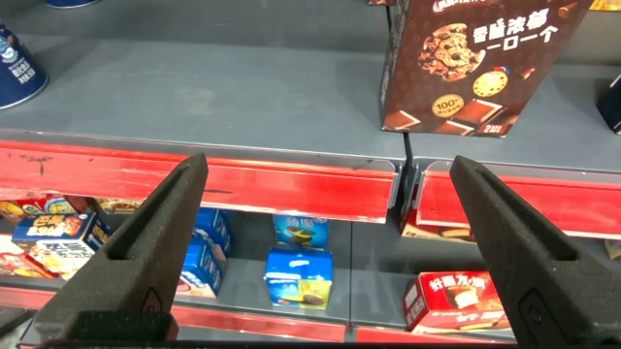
For this image, is the spot at x=22, y=105 less than 17 cm away from the camera? Write 1 for yes and 0 for no. 0
closer to camera: the spot at x=410, y=104 or the spot at x=279, y=78? the spot at x=410, y=104
Find the distance between the spot at x=506, y=46 and the spot at x=115, y=88. Use centimetres. ~29.8 cm
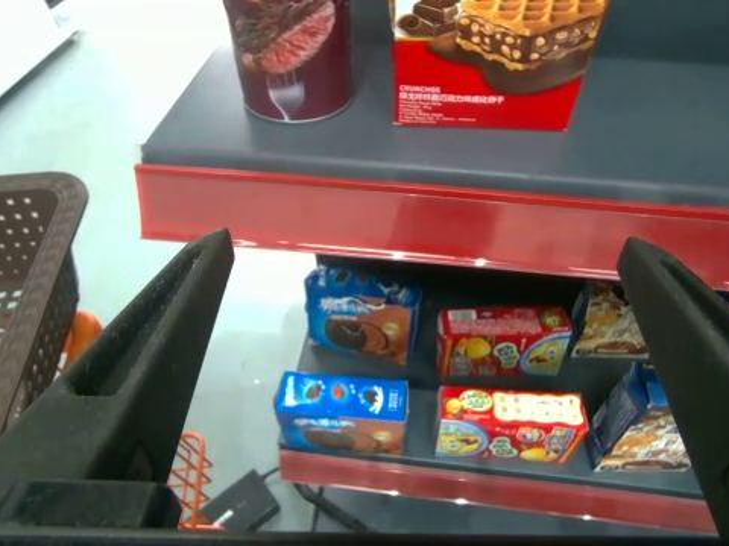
For this image, is the spot at x=44, y=106 less than 90 cm away from the camera? Write 1 for yes and 0 for no. 0
closer to camera: the spot at x=22, y=143 or the spot at x=240, y=134? the spot at x=240, y=134
Find the distance between the spot at x=116, y=261 and the spot at x=547, y=423. Use centimetres. ~139.3 cm
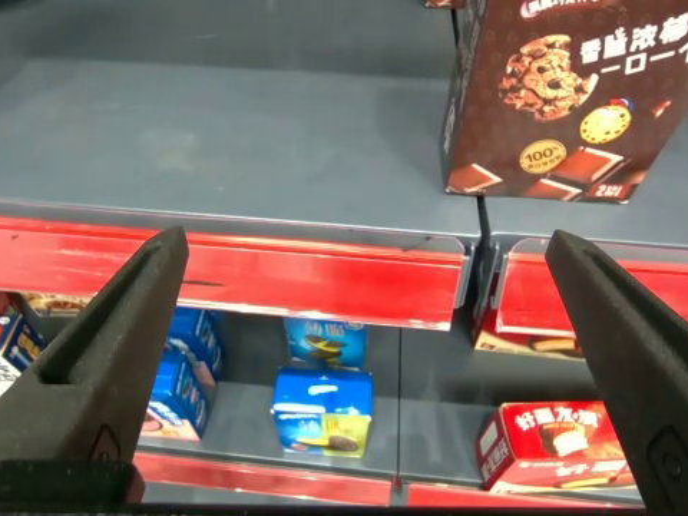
For this image, is the spot at x=271, y=69 less than 20 cm away from the camera? Write 1 for yes and 0 for no. 0
closer to camera: the spot at x=354, y=161 or the spot at x=472, y=115? the spot at x=472, y=115
Find the distance between the spot at x=318, y=221 and the spot at x=354, y=161. Use centimetres. ~4.9 cm
